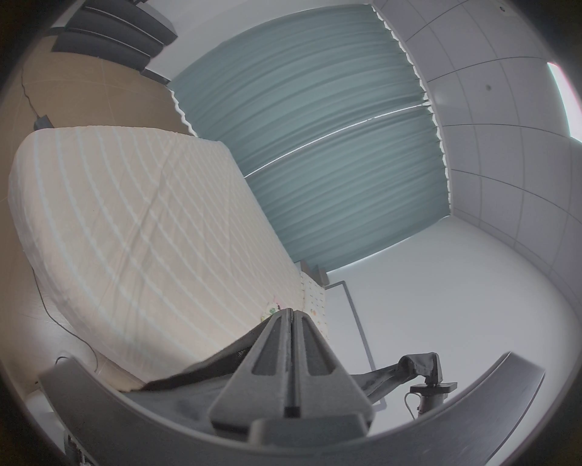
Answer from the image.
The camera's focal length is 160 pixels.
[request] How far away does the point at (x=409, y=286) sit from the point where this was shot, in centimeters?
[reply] 141.7 centimeters
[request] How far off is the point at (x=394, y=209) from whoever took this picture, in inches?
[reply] 73.0 inches
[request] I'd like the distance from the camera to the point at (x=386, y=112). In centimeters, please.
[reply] 135.9 centimeters
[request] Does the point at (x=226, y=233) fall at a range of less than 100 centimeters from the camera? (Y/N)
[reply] Y
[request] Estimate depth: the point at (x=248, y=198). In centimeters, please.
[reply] 130.3 centimeters
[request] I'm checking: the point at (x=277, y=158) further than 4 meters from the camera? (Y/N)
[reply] N
